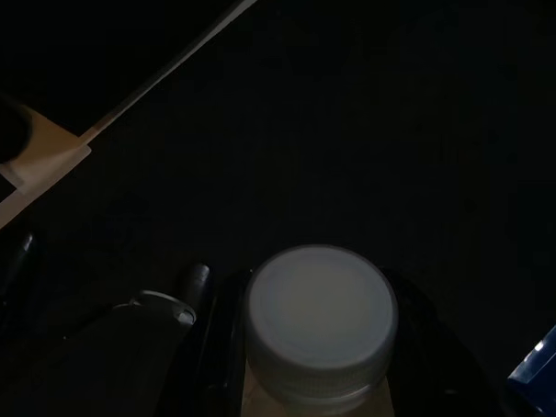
Which is farther out, point (44, 273) or the round white cap at (321, 309)?
Answer: Point (44, 273)
does point (211, 399) sit further than 29 mm away from the lens
True or false?
Answer: True
How far is point (324, 301) from the round white cap at (321, 309)?
Answer: 2 mm
How far does point (44, 273) sit from point (211, 399)?
Answer: 555 mm
Guess how far point (324, 301) is from the lens.
Answer: 80 mm
